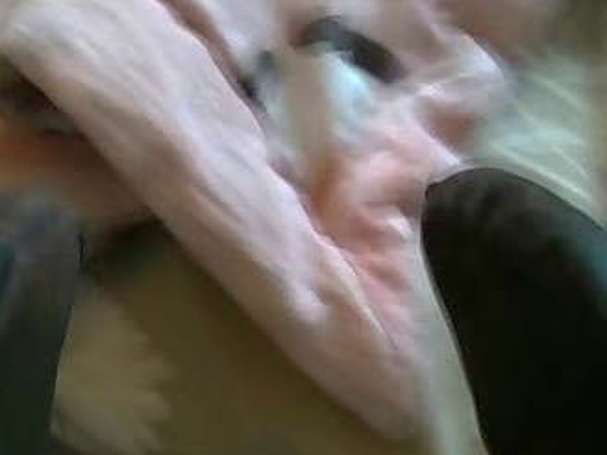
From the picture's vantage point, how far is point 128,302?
25.6 cm

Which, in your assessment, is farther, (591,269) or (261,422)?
(261,422)

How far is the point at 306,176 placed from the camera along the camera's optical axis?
24.9 cm

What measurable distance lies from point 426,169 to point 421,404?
8.5 centimetres

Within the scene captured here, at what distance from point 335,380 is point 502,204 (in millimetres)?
152

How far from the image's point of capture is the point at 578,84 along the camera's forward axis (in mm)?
334

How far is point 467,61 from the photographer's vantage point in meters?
0.290

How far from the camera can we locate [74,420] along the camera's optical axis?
0.876ft

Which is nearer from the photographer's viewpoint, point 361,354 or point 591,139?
point 361,354

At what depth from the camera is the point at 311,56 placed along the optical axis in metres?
0.261

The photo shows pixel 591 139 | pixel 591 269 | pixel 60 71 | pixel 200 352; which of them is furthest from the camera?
pixel 591 139

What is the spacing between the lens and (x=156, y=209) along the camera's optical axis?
216 millimetres

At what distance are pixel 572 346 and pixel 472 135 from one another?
0.239 metres

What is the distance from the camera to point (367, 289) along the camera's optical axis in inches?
9.61

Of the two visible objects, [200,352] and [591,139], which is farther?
[591,139]

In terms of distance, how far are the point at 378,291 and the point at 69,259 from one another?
164 mm

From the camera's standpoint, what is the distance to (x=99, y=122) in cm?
20.9

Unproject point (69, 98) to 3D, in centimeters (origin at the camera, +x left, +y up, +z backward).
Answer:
(6.7, 3.7, -20.9)

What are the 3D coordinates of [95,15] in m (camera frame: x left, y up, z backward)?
(0.065, 0.065, -0.227)

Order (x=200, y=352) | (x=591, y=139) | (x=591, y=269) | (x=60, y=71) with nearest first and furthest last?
1. (x=591, y=269)
2. (x=60, y=71)
3. (x=200, y=352)
4. (x=591, y=139)

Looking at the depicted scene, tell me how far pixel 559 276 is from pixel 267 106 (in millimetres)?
184

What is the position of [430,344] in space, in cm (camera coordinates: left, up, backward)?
(-4.2, -4.0, -25.2)

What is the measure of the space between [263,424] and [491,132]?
0.154 m
